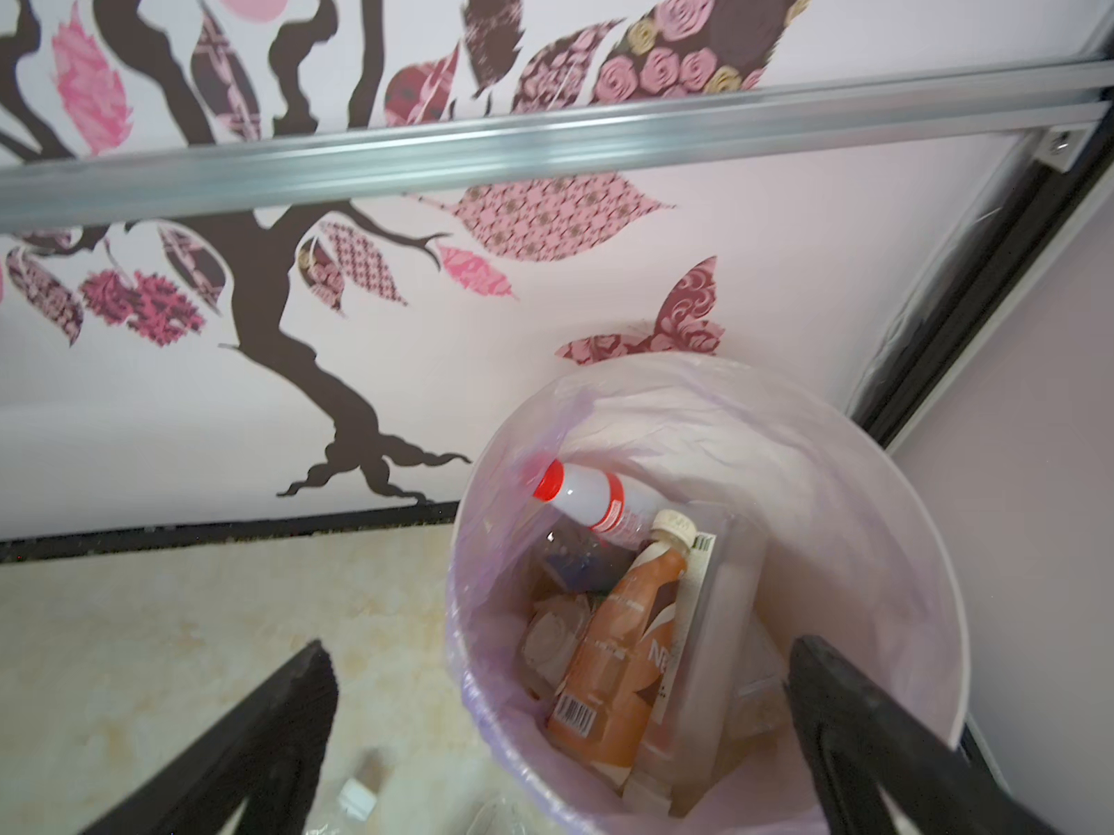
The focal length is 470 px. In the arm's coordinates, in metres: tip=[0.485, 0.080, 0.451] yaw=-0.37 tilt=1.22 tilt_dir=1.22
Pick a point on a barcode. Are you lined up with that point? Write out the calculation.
Barcode: pixel (576, 714)
Spot straight below the gripper: (577, 775)
Offset right in the picture ≈ -0.002 m
Offset up in the picture ≈ 0.035 m
Picture right, in the arm's axes = (cos(yaw), sin(yaw)) = (cos(-0.37), sin(-0.37)) = (0.932, -0.362)
Picture up, in the arm's axes = (-sin(yaw), cos(yaw)) = (0.362, 0.932)
Move = offset right × picture right + offset up × picture up = -0.002 × (0.932, -0.362) + 0.035 × (0.362, 0.932) = (0.011, 0.033) m
Target = tip + move = (0.485, 0.080) + (0.011, 0.033) = (0.496, 0.113) m
Distance to move = √(0.011² + 0.033²) = 0.035 m
Lined up (within 0.02 m)? 0.035 ≥ 0.02, so no
